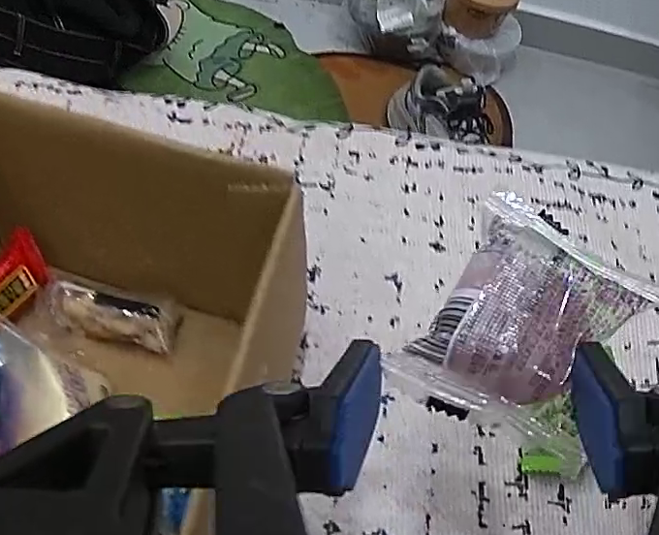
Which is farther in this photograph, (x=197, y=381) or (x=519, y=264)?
(x=197, y=381)

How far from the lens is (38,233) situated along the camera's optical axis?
307mm

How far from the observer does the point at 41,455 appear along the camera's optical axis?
0.087 m

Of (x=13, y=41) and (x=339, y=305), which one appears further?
(x=13, y=41)

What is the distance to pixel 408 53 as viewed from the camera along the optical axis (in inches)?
46.64

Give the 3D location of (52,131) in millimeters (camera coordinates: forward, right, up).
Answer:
(265, -110, 50)

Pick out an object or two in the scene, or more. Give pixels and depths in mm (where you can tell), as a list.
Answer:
- cardboard box (254, 277)
- purple snack packet (525, 316): 152 mm
- small green packet (549, 456)
- clear packet (118, 316)

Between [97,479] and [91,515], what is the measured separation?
0.033 feet

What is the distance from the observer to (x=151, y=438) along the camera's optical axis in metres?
0.097

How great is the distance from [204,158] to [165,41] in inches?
34.52

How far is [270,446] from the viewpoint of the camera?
89 mm

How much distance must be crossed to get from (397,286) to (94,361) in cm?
14.7

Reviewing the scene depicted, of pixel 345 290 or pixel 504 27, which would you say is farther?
pixel 504 27

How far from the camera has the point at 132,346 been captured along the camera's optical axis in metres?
0.303

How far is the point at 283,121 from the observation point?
1.376ft

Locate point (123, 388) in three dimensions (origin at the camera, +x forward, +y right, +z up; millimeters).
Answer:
(291, -87, -51)

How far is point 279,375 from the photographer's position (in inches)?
10.31

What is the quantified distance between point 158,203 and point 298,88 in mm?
882
